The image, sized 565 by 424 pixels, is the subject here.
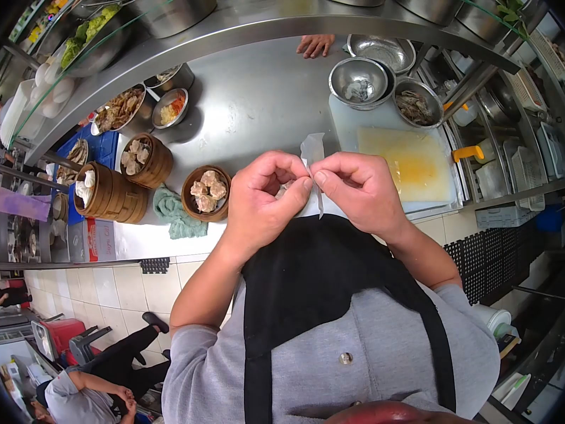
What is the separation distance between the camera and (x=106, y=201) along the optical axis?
436 millimetres

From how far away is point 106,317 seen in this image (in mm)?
1494

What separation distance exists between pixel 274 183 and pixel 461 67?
5.540ft

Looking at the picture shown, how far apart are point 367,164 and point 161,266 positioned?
1.704m

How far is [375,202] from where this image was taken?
209 millimetres

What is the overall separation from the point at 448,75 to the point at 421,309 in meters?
1.942

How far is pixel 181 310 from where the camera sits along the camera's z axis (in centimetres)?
29.9

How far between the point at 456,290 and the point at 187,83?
3.041ft

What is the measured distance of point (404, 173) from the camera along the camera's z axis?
0.513m

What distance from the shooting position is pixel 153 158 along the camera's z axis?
508 millimetres

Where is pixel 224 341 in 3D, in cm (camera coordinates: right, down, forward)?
(-6.2, 13.9, 19.6)

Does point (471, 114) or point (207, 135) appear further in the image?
point (471, 114)

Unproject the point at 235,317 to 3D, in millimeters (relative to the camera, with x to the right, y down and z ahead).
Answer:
(-56, 126, 232)

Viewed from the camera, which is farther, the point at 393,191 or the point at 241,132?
the point at 241,132

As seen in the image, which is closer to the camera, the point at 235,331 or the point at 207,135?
the point at 235,331

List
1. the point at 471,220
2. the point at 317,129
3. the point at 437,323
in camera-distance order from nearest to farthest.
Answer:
the point at 437,323 < the point at 317,129 < the point at 471,220

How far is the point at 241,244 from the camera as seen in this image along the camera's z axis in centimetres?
24.4

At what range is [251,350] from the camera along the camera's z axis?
17.4 cm

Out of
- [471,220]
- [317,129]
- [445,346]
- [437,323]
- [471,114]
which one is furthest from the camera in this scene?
[471,220]

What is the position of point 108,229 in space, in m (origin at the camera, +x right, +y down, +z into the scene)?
(-1.033, 0.105, 0.979)

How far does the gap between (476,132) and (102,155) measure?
2.962 m

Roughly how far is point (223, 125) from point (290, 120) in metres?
0.208

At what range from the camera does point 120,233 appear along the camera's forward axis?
613 mm
